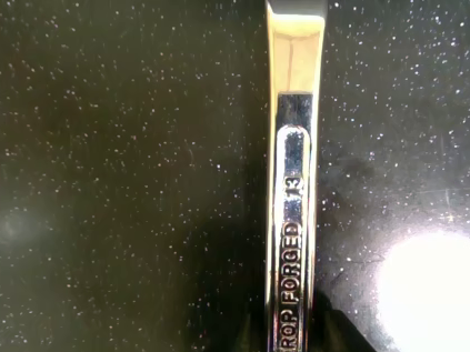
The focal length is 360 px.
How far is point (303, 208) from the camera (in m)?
0.087
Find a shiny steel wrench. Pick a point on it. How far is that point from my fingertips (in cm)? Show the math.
Where the fingertips would meet: at (279, 334), depth ≈ 9.6 cm
Shiny steel wrench: at (291, 227), depth ≈ 8.7 cm
Ahead = object depth − fingertip depth = 8.7 − 9.6 = -0.9 cm
Right of the fingertips ≈ 0.3 cm
Down from the fingertips ≈ -2.9 cm
Distance = √(ahead² + right² + down²) = √((-0.9)² + 0.3² + (-2.9)²) = 3.1 cm
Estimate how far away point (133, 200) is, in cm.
9.9
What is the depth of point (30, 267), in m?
0.099
